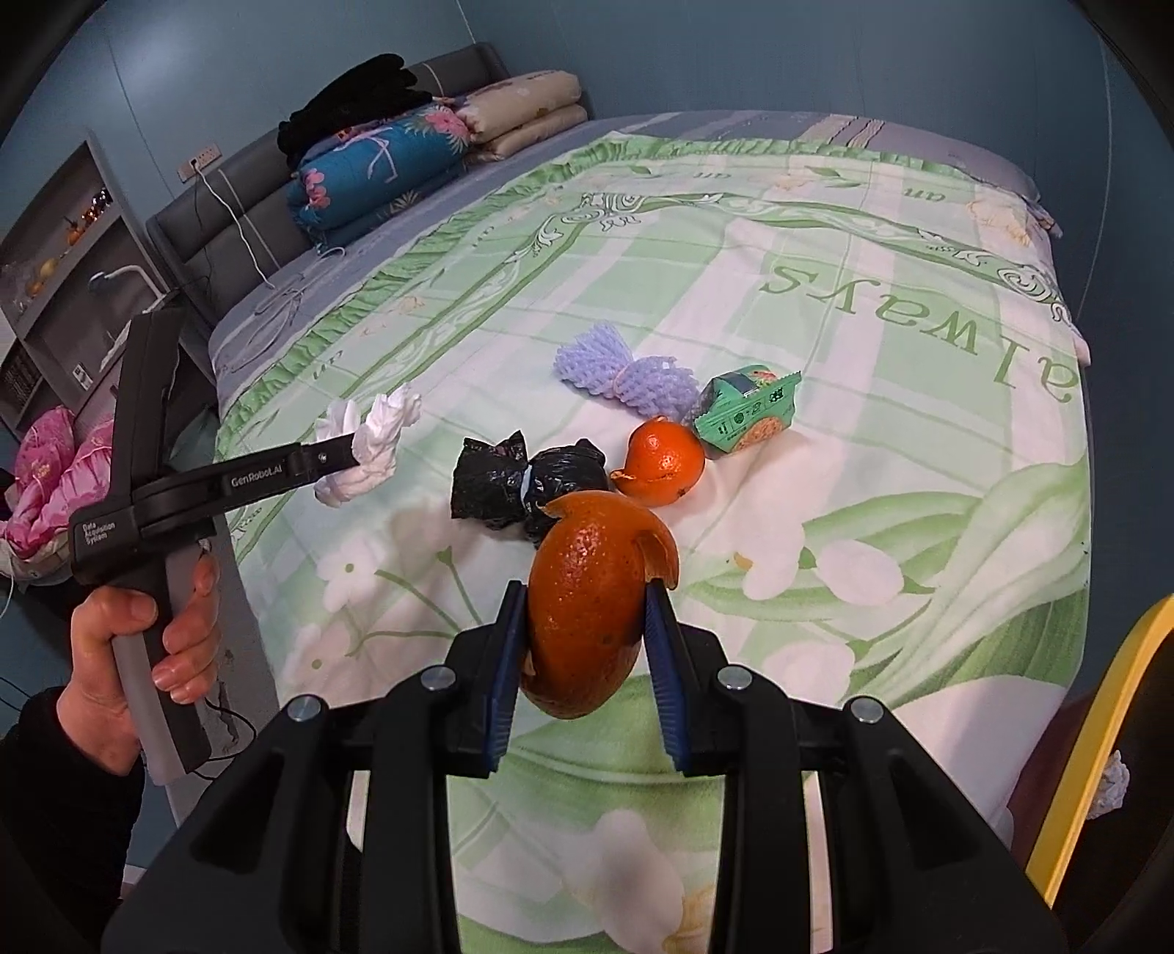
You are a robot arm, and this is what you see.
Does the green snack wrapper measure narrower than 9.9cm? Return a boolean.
true
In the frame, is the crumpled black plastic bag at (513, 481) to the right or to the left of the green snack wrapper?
left
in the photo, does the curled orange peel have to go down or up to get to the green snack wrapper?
up
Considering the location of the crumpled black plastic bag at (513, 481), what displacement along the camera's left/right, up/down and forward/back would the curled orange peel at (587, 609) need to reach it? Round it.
5cm left, then 3cm up, then 16cm forward
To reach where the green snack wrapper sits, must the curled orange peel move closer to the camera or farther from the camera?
farther
